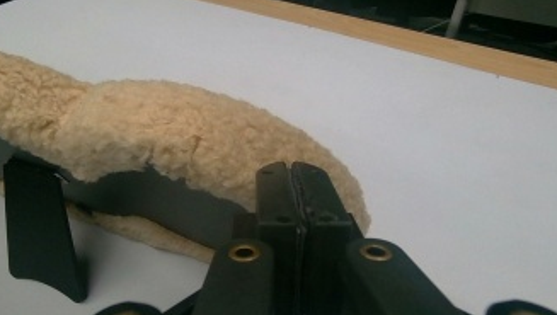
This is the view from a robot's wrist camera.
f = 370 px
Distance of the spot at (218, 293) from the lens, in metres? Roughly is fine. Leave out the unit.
0.06
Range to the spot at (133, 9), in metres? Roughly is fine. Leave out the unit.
0.47
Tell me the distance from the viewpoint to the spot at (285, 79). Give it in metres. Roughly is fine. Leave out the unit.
0.36
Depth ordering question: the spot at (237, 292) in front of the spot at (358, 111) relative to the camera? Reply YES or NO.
YES
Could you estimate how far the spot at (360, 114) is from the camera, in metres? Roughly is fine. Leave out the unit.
0.32
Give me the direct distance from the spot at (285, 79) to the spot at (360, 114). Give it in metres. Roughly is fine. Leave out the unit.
0.08
